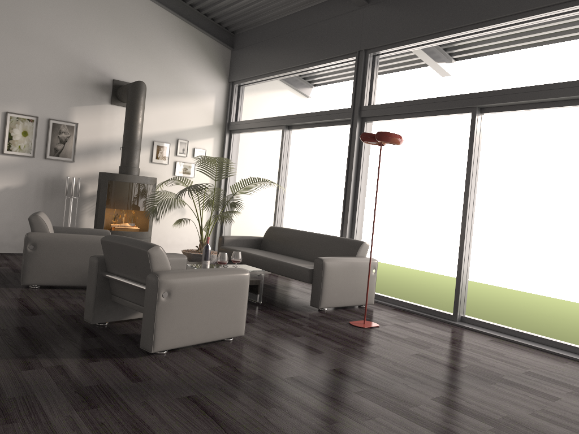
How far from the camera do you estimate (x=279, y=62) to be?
772 cm

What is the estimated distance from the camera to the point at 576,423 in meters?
2.80

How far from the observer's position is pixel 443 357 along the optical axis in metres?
3.84

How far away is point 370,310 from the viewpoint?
5.35 m

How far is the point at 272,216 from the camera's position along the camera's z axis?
9.66m

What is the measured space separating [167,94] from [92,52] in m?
1.28

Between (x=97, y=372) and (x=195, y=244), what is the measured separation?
19.0 feet

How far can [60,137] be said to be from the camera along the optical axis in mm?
7213

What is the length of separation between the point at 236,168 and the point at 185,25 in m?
2.55

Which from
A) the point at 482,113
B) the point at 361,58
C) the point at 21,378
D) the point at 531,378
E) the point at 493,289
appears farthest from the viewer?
the point at 493,289

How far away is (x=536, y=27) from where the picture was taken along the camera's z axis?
6193mm

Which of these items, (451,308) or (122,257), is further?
(451,308)

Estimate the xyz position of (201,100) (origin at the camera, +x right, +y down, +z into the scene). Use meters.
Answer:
(-1.51, -1.67, 8.59)

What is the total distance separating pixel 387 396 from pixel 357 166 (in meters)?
3.78

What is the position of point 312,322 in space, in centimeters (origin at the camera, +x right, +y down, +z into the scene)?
(21, 114, 456)

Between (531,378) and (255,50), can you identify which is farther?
(255,50)

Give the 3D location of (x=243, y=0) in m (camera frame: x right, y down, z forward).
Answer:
(-0.69, -2.99, 7.61)

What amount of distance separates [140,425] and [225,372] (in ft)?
2.77

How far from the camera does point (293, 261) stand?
556cm

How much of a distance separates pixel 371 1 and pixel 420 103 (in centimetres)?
162

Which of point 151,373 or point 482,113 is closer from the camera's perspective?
point 151,373

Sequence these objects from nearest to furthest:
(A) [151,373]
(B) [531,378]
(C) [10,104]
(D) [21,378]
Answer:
(D) [21,378], (A) [151,373], (B) [531,378], (C) [10,104]

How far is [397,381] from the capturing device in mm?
3212
